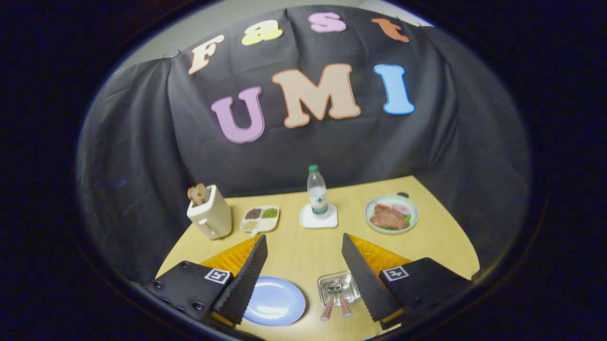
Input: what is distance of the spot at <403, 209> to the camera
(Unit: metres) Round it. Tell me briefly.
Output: Roughly 0.48 m.
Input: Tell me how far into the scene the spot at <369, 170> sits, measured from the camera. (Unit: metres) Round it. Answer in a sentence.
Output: I'd say 0.74 m.
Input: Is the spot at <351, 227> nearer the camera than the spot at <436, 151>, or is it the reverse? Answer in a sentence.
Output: The spot at <351, 227> is in front.
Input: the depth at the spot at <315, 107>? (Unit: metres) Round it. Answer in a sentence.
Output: That's 0.62 m.
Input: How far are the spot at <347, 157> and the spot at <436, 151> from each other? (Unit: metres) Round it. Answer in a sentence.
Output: The distance is about 0.54 m.
